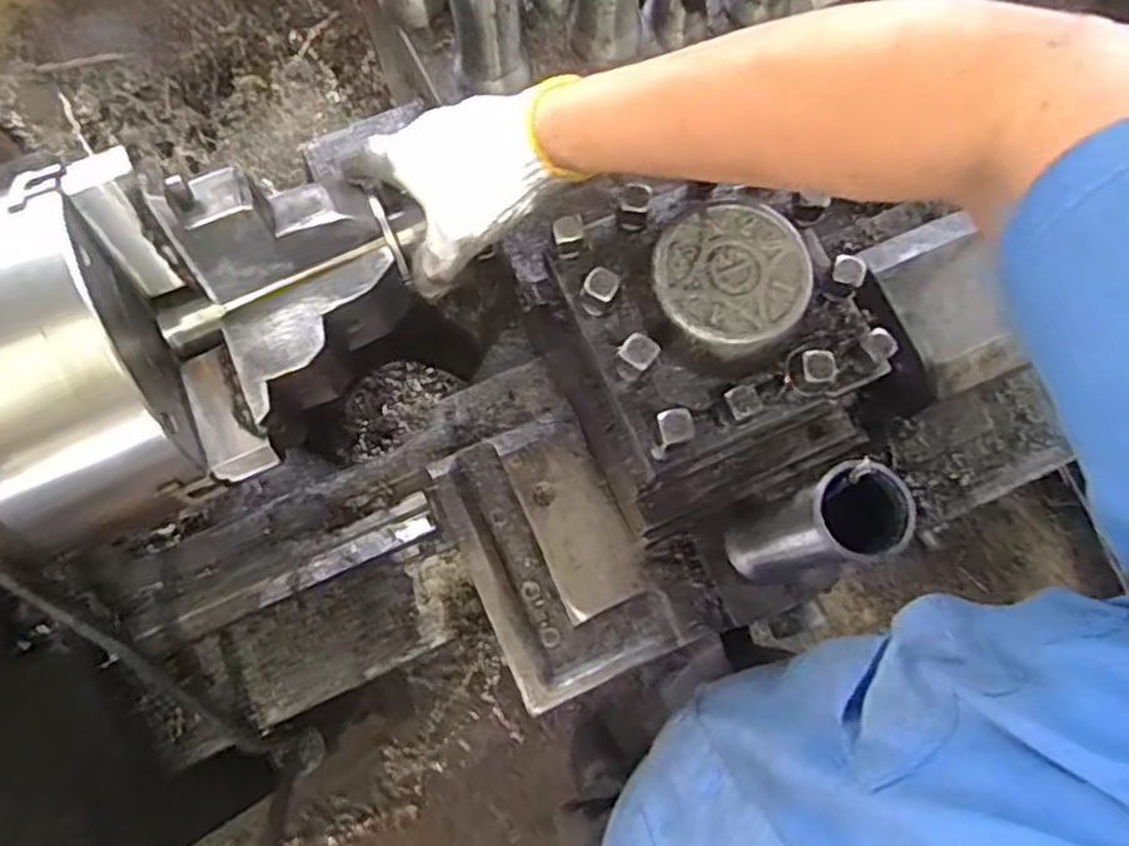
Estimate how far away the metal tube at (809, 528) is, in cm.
48.1
